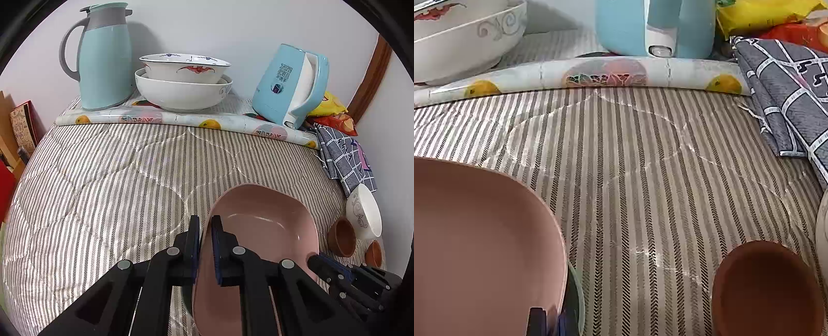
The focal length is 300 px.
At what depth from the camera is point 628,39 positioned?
32.1cm

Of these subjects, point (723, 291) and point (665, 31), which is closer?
point (723, 291)

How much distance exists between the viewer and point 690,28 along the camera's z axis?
30.4cm

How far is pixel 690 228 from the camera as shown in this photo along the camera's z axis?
19.4 centimetres

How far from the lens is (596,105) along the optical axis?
284 millimetres

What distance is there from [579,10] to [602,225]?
36.7 centimetres

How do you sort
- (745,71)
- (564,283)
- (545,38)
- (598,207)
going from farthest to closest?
(545,38) > (745,71) > (598,207) > (564,283)

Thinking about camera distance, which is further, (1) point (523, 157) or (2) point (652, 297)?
(1) point (523, 157)

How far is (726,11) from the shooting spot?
34.0 centimetres

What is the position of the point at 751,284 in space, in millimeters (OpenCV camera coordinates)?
(77, 60, 152)

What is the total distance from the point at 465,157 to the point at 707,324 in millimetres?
222

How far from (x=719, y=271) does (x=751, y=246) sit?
1.07 inches

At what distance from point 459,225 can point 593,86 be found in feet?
0.65

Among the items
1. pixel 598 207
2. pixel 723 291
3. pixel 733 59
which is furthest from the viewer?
pixel 733 59

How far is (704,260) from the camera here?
0.584 feet

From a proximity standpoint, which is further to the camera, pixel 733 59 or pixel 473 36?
pixel 733 59

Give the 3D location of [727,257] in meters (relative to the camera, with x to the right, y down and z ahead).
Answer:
(0.058, 0.044, 0.150)

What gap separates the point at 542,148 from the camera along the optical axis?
0.24 m

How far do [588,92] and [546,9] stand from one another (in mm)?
219

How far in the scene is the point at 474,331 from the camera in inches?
4.95

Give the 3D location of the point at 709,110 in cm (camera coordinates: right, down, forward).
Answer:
(8.8, -6.0, 29.1)

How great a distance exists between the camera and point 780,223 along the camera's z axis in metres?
0.20

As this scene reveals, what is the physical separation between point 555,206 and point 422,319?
0.11m
